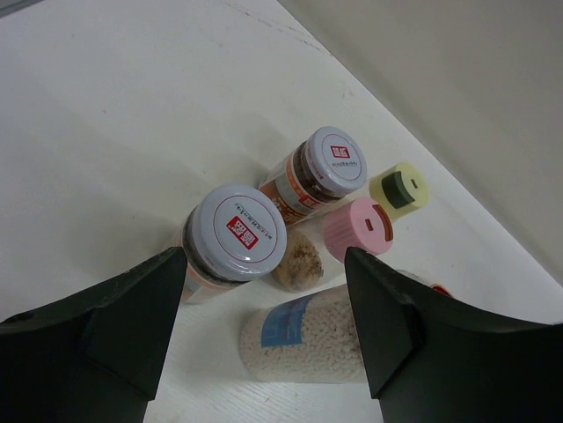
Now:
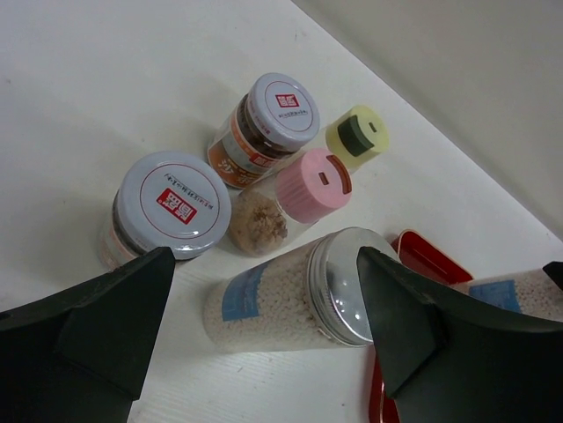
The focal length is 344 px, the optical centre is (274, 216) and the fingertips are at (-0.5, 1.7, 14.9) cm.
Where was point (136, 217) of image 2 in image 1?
[209, 237]
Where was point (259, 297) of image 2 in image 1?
[303, 325]
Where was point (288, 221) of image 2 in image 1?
[327, 262]
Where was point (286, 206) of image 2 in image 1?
[331, 246]
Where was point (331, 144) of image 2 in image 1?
[374, 194]
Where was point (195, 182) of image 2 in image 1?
[259, 214]
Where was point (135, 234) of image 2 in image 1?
[206, 253]
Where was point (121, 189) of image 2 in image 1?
[198, 211]
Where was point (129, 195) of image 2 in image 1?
[205, 217]
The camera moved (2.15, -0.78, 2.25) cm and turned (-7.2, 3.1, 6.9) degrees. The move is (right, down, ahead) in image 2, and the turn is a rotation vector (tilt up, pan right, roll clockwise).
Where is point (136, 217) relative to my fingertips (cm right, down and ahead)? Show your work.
Same point in image 1: (209, 237)
Lens distortion: small
With the camera's turn undone = (209, 237) rotated by (7.2, -3.1, -6.9) degrees = (190, 203)
Shift in x = 190 − 136 = 54 px
Pixels from centre = 190 − 274 = -84 px
Depth = (focal length × move right − pixels from centre × move ahead) / shift = (344 × 2.15 − (-84) × 2.25) / 54 = (739.6 − (-189)) / 54 = 928.6 / 54 = 17.2 cm
Right of the camera = (x − centre x) × depth / focal length = (136 − 274) × 17.2 / 344 = -6.9 cm
Down from the camera = (y − centre y) × depth / focal length = (217 − 216) × 17.2 / 344 = 0.0 cm
From the fingertips = (right, down, depth) − fingertips = (-6.9, 0.0, 17.2) − (-0.5, 1.7, 14.9) = (-6.4, -1.7, 2.3) cm
Between the fingers? no
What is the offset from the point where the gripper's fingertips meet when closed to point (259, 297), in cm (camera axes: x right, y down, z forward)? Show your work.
Same point in image 1: (303, 325)
Lens distortion: small
With the camera's turn undone = (303, 325) rotated by (7.2, -3.1, -6.9) degrees = (294, 276)
Shift in x = 294 − 259 = 35 px
Pixels from centre = 294 − 274 = 20 px
Depth = (focal length × move right − pixels from centre × move ahead) / shift = (344 × 2.15 − 20 × 2.25) / 35 = (739.6 − 45) / 35 = 694.6 / 35 = 19.8 cm
Right of the camera = (x − centre x) × depth / focal length = (259 − 274) × 19.8 / 344 = -0.9 cm
Down from the camera = (y − centre y) × depth / focal length = (297 − 216) × 19.8 / 344 = 4.7 cm
From the fingertips = (right, down, depth) − fingertips = (-0.9, 4.7, 19.8) − (-0.5, 1.7, 14.9) = (-0.4, 3.0, 4.9) cm
Between the fingers? no
